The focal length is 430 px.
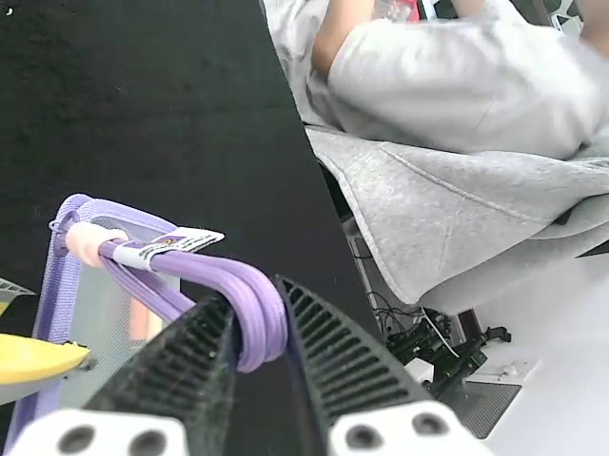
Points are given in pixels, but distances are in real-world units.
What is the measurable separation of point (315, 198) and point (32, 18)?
0.995 ft

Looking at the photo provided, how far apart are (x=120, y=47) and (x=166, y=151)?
101 mm

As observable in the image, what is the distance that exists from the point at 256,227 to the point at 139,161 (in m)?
0.123

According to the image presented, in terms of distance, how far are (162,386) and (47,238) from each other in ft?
0.886

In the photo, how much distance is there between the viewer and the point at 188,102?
1.367 ft

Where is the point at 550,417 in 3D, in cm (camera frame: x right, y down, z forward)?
(57.9, 44.7, 99.6)

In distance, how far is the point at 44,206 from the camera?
316 mm

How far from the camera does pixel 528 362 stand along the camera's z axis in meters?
1.244

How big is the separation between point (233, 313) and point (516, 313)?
1.642 metres

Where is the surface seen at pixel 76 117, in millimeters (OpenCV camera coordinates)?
(-179, -86, 347)

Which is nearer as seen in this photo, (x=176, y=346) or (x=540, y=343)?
(x=176, y=346)

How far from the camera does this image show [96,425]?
7.5cm

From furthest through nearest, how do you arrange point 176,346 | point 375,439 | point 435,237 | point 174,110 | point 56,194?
1. point 435,237
2. point 174,110
3. point 56,194
4. point 176,346
5. point 375,439

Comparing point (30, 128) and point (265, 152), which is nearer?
point (30, 128)

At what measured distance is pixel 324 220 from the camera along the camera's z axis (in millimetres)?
484

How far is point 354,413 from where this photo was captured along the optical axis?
83mm

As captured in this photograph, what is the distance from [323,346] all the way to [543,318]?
1.554 meters

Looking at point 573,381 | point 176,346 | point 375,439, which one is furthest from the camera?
point 573,381

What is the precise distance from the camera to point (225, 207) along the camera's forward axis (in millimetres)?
409

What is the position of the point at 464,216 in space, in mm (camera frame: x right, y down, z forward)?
(196, -10, 513)

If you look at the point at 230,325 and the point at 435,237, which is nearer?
the point at 230,325

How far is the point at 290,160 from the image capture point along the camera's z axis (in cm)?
47.7

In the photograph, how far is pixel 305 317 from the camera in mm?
114
